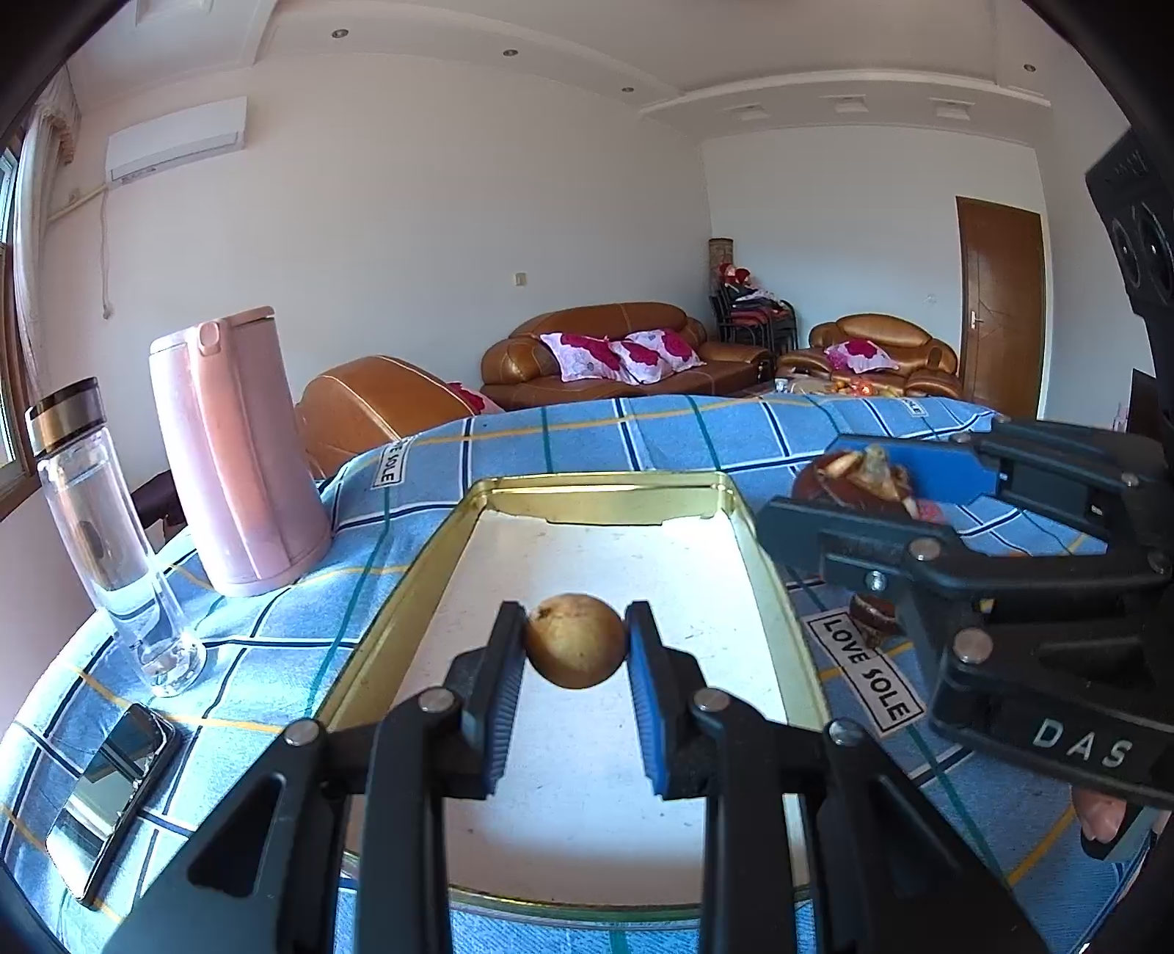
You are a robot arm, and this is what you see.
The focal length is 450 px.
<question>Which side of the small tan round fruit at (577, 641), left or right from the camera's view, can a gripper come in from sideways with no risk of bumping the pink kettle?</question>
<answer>right</answer>
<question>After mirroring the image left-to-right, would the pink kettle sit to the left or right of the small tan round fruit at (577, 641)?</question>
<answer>right</answer>
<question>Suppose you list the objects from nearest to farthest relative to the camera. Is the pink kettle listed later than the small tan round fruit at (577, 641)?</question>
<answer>yes</answer>
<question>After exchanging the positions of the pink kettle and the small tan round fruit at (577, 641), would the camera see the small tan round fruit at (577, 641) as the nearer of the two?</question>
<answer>no</answer>
